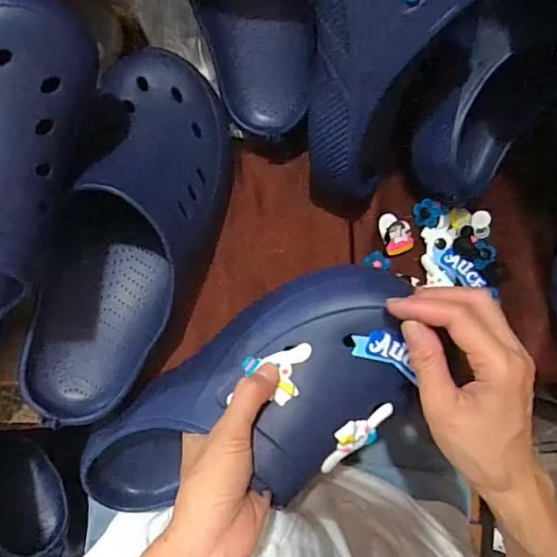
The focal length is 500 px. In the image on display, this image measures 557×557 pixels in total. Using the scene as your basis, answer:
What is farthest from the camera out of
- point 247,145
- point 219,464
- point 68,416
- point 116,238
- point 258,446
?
point 247,145

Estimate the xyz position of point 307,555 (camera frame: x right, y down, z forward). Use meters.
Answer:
(0.023, 0.216, 0.387)

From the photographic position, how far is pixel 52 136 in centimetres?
29.8

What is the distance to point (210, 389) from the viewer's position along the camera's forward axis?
34.4 centimetres

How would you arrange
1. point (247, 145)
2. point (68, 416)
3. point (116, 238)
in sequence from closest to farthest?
point (68, 416)
point (116, 238)
point (247, 145)

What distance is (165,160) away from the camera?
37.6 cm

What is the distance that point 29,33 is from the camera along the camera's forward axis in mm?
274

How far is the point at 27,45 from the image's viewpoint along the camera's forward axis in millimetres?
275

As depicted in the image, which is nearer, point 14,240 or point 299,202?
point 14,240

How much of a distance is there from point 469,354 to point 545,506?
10.1 centimetres

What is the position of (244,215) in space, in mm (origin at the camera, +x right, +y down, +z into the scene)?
(-30, -56, 441)

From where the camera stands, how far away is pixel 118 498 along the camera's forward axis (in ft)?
1.30

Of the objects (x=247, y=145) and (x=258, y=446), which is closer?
(x=258, y=446)

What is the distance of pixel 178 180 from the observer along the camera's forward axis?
37.5 centimetres

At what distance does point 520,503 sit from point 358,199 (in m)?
0.26

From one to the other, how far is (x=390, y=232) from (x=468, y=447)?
0.669ft

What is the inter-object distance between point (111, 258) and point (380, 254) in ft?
0.75

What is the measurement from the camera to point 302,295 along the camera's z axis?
1.170 feet

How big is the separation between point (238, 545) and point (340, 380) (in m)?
0.12

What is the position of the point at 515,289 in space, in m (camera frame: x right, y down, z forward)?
(0.224, 0.010, 0.469)

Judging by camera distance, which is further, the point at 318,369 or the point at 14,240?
the point at 318,369

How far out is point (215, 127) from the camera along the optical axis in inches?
15.92

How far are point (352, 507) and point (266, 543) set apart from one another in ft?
0.31
